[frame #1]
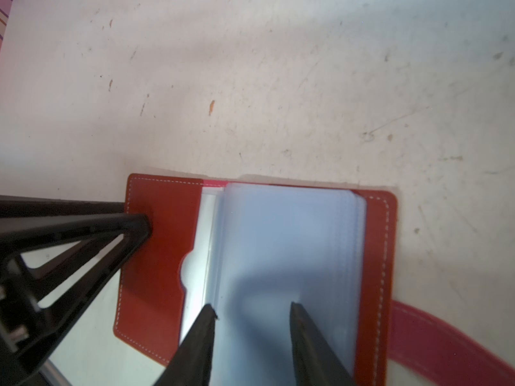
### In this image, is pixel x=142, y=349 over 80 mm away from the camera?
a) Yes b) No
a

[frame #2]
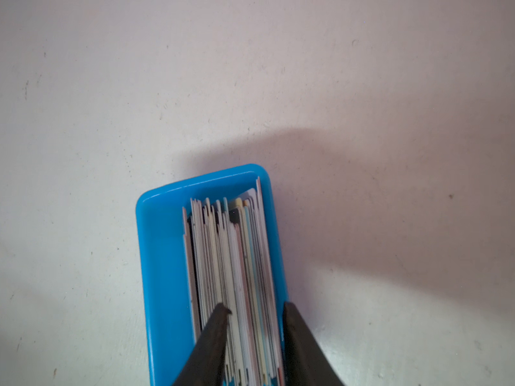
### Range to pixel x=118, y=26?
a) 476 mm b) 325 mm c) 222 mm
c

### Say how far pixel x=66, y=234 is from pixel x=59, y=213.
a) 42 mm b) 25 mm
b

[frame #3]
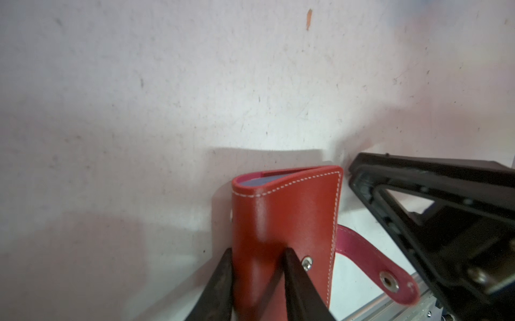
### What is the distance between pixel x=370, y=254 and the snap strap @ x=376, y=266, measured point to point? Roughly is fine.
6 mm

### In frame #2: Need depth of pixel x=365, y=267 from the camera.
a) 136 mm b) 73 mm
a

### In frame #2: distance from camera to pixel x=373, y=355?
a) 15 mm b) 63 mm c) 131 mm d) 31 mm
c

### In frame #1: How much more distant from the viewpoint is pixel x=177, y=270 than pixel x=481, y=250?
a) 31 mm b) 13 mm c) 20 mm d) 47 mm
d

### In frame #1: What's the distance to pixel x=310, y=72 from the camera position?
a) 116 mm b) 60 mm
a

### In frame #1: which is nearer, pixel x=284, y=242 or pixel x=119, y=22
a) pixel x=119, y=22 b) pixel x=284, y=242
b

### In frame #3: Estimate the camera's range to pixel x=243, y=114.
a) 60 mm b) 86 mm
b

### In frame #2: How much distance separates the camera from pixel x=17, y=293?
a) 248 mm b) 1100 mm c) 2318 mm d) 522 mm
a

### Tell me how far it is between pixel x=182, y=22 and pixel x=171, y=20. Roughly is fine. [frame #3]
4 mm

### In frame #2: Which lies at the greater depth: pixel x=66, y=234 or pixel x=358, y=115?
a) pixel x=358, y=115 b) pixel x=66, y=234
b

